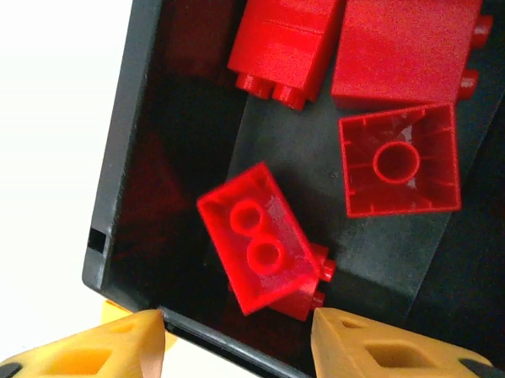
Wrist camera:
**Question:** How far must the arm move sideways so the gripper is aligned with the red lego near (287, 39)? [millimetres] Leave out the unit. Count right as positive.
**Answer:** 19

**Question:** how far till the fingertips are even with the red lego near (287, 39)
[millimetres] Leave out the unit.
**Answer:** 69

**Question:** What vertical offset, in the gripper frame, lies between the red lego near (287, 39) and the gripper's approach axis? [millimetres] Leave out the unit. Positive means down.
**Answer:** -73

